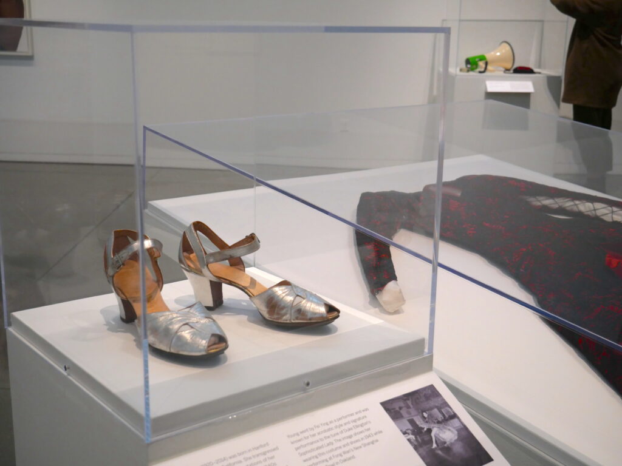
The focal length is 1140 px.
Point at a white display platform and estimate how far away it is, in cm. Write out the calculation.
Pixel: (216, 378)
Edge pixels: (23, 337), (421, 353)
Span in pixels = √((421 - 23)² + (353 - 337)²) = 398 px
True span ≈ 56.2 cm
Distance from the camera = focal length · true span / span in pixels = 1140 · 56.2 / 398 = 161.0 cm
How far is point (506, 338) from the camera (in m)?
2.038
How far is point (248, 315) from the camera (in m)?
1.707
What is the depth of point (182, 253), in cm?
171.9
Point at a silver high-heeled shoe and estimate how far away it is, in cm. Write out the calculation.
Pixel: (234, 275)
Edge pixels: (179, 246), (328, 323)
Span in pixels = √((328 - 179)² + (323 - 246)²) = 168 px
True span ≈ 25.1 cm
Distance from the camera = focal length · true span / span in pixels = 1140 · 25.1 / 168 = 170.3 cm
